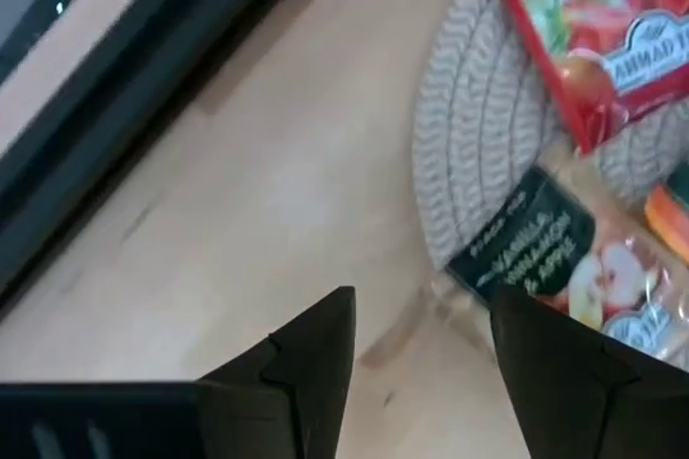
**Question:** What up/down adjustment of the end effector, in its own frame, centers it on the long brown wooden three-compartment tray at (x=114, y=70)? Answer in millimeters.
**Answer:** Go 59 mm up.

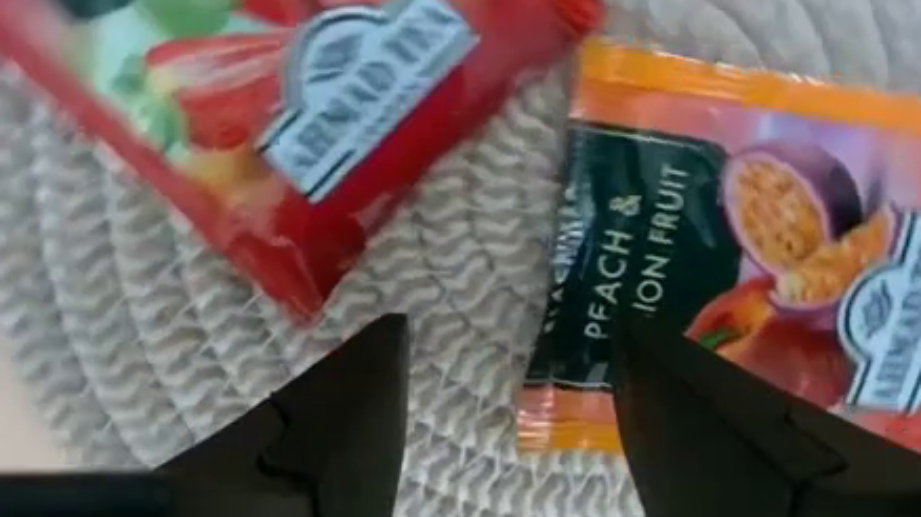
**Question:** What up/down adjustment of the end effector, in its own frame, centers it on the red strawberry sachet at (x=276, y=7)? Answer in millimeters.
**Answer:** Go 52 mm up.

